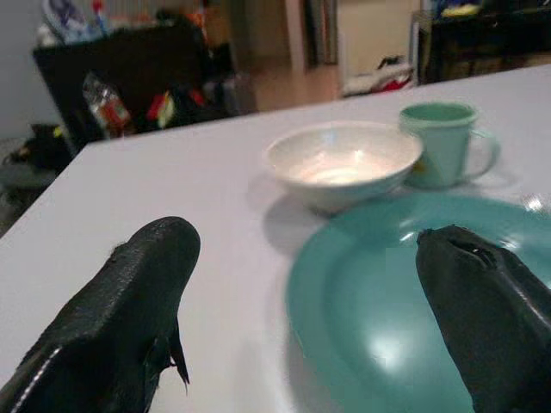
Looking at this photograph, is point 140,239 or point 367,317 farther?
point 367,317

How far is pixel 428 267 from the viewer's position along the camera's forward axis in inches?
3.78

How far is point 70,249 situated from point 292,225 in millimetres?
247

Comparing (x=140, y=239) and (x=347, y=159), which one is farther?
(x=347, y=159)

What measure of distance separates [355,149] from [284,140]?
0.082 metres

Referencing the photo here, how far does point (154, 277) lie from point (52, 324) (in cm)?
1.9

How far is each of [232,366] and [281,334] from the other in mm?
39

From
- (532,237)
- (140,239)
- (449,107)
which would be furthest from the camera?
(449,107)

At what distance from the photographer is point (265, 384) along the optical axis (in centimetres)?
21.4

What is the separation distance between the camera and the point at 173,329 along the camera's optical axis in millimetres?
85

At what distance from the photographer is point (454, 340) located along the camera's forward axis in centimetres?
8.2

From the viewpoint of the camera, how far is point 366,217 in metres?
0.300

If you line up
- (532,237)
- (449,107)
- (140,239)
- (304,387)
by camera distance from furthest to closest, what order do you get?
(449,107) → (532,237) → (304,387) → (140,239)

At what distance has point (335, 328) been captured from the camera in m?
0.223

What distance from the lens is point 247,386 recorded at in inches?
8.44

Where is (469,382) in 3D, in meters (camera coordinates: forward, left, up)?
(0.077, -0.042, -0.039)

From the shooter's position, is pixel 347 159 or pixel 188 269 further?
pixel 347 159

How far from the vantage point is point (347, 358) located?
206mm

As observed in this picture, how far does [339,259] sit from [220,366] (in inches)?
4.47

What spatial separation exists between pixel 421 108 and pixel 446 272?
346mm

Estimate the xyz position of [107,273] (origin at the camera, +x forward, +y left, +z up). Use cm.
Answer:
(6.8, 3.4, -1.3)

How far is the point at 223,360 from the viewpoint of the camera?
0.233 metres

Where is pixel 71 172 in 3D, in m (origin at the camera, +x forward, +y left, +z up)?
(0.575, 0.343, 0.057)
